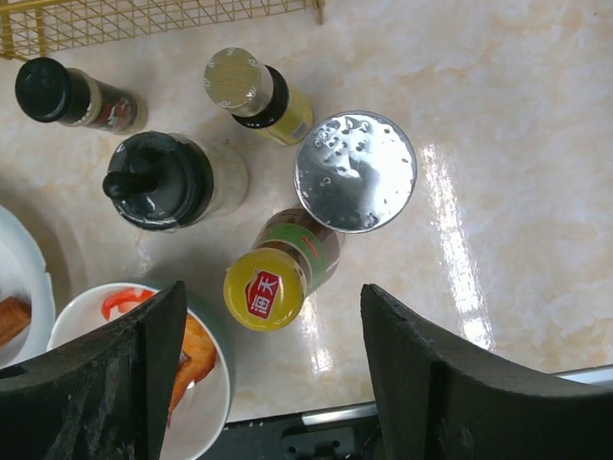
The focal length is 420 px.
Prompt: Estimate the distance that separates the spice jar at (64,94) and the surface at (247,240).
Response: Best guess: 17.5 centimetres.

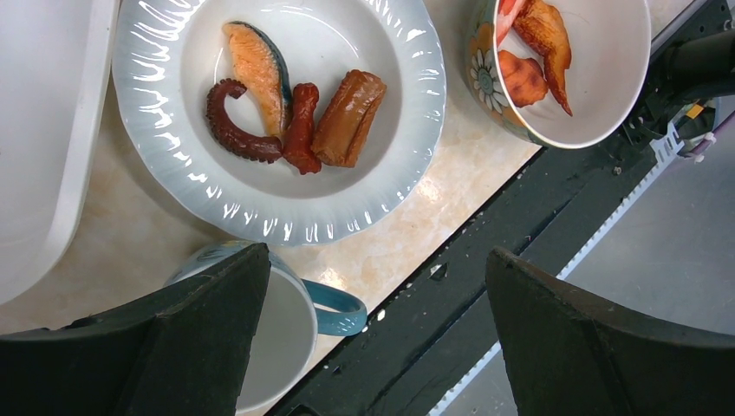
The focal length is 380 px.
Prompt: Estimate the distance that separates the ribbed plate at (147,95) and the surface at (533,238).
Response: Best guess: 34.5 centimetres.

